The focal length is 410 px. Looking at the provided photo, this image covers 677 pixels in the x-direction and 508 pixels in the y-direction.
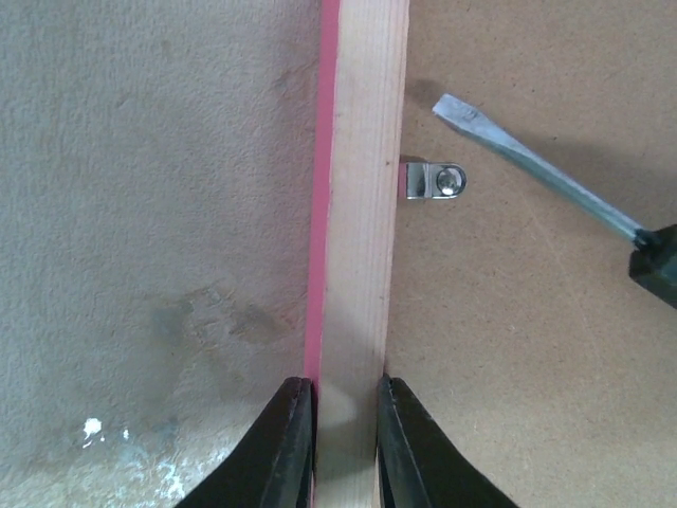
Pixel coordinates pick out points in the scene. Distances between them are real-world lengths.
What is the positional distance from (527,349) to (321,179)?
6.8 cm

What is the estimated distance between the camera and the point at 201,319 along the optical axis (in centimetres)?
9.7

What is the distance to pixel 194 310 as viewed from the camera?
0.097 metres

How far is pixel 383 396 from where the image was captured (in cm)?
8.3

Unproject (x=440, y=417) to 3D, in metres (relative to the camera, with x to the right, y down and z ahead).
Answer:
(0.025, 0.041, 0.104)

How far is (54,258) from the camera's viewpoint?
88 mm

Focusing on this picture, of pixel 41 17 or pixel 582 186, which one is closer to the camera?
pixel 41 17

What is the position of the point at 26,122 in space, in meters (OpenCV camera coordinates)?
(-0.064, -0.027, 0.083)

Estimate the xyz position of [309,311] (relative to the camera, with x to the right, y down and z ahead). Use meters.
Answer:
(-0.007, 0.013, 0.099)

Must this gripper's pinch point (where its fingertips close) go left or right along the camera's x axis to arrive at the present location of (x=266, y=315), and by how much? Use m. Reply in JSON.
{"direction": "left", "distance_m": 0.019}

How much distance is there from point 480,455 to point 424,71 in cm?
9.7

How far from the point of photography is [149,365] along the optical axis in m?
0.096

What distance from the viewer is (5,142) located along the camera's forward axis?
0.273 feet

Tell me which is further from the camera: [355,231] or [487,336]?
[487,336]

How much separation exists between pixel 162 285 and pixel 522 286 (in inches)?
3.40

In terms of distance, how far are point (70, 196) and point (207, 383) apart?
2.05 inches

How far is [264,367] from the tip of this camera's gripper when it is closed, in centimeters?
2.2

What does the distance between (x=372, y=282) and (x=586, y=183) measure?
0.204 feet

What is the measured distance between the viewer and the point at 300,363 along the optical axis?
10.5 centimetres

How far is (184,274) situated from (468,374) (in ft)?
0.240

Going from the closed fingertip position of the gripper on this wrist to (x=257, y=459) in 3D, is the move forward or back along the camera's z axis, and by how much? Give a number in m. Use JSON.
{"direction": "back", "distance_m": 0.037}

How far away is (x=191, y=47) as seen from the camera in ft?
0.291

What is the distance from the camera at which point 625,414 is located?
0.378 ft

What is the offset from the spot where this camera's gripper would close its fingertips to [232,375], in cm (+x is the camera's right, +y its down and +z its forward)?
(-2.8, -0.4, 0.6)
